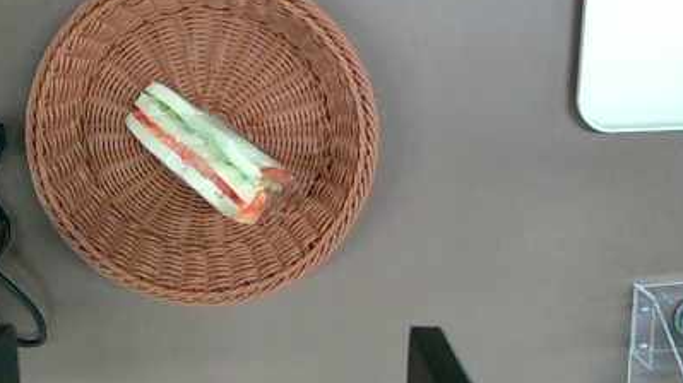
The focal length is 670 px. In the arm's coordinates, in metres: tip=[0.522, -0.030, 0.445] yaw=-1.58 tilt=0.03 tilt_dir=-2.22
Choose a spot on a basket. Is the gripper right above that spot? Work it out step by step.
Basket: at (226, 36)
Spot straight below the gripper: (240, 95)
Offset right in the picture ≈ -0.010 m
Offset up in the picture ≈ 0.051 m
Picture right, in the arm's axes = (cos(yaw), sin(yaw)) = (cos(-1.58), sin(-1.58)) = (-0.009, -1.000)
Picture up, in the arm's axes = (-sin(yaw), cos(yaw)) = (1.000, -0.009)
Move = offset right × picture right + offset up × picture up = -0.010 × (-0.009, -1.000) + 0.051 × (1.000, -0.009) = (0.051, 0.010) m
Target = tip + move = (0.522, -0.030) + (0.051, 0.010) = (0.573, -0.020) m
Length of the move = √(0.051² + 0.010²) = 0.052 m
Lined up (within 0.02 m)? 0.052 ≥ 0.02, so no
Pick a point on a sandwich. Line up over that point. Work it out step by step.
Sandwich: at (242, 182)
Spot straight below the gripper: (240, 95)
Offset right in the picture ≈ 0.001 m
Offset up in the picture ≈ -0.051 m
Picture right, in the arm's axes = (cos(yaw), sin(yaw)) = (cos(-1.58), sin(-1.58)) = (-0.009, -1.000)
Picture up, in the arm's axes = (-sin(yaw), cos(yaw)) = (1.000, -0.009)
Move = offset right × picture right + offset up × picture up = 0.001 × (-0.009, -1.000) + (-0.051) × (1.000, -0.009) = (-0.051, -0.001) m
Target = tip + move = (0.522, -0.030) + (-0.051, -0.001) = (0.471, -0.031) m
Length of the move = √((-0.051)² + (-0.001)²) = 0.051 m
Lined up before the move (within 0.02 m)? 0.051 ≥ 0.02, so no
